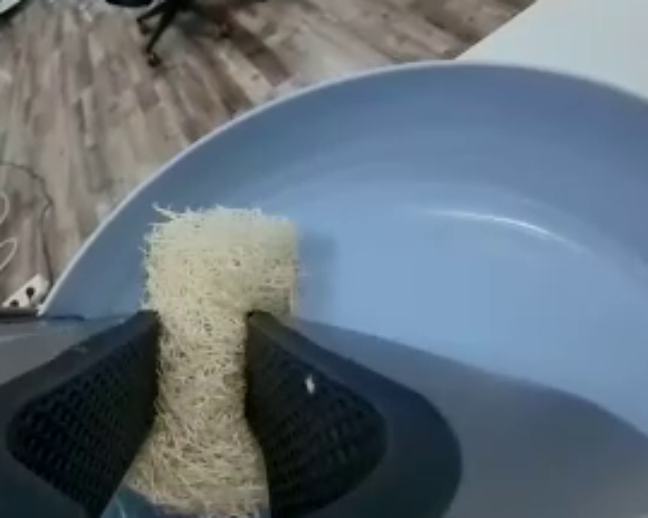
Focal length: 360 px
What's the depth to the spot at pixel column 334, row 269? Approximately 0.131 meters
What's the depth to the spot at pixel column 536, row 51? Approximately 0.150 meters
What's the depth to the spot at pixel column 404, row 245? Approximately 0.132 meters
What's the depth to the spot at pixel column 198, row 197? Approximately 0.122 meters
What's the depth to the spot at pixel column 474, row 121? Approximately 0.120 meters
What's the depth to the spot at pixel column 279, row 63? Approximately 1.223 meters
